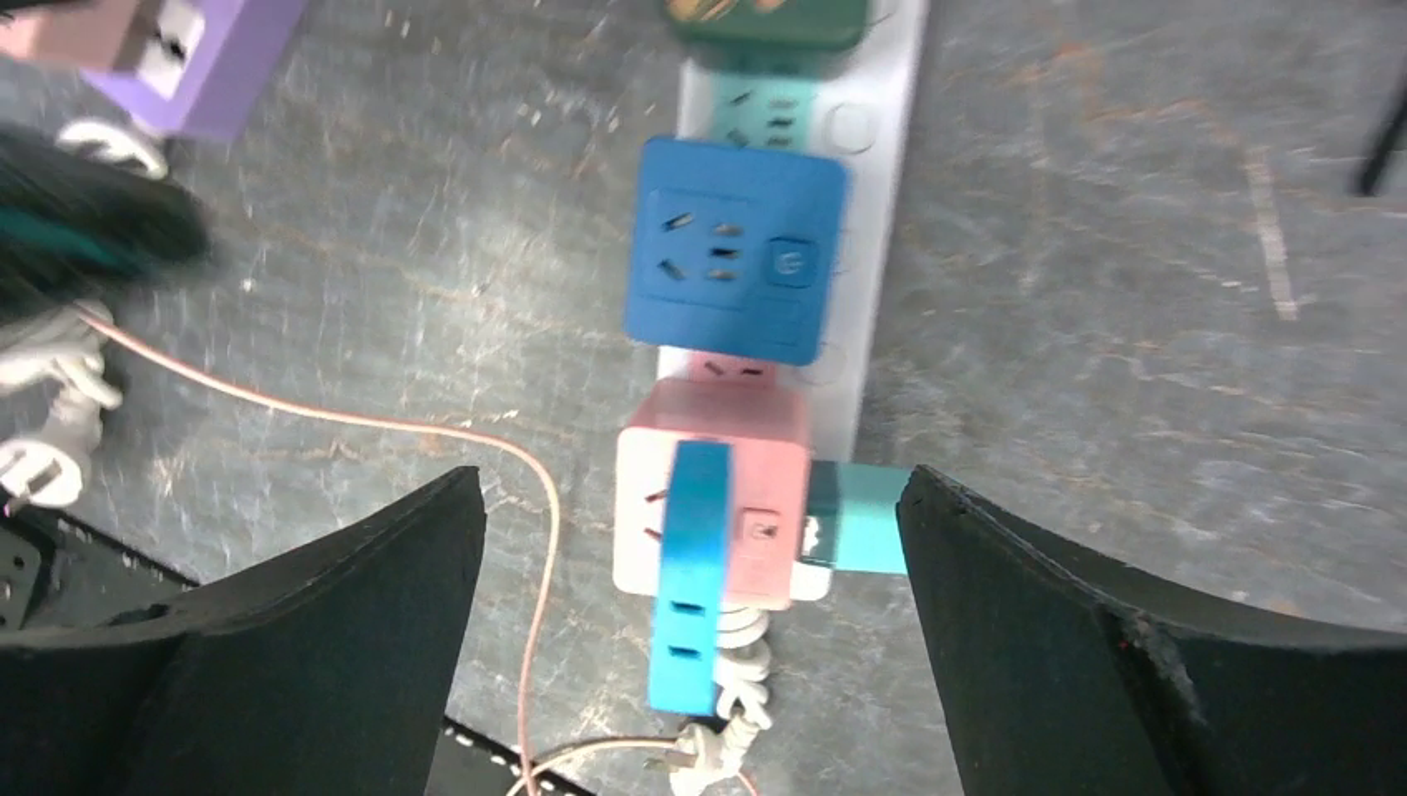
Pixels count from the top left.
From the image, the width of the blue cube plug is estimated at 6 centimeters.
Of the two, the white power strip and the blue cube plug, the one nearest the camera is the blue cube plug.
The z-distance from the camera to the pink cube is 22 centimeters.
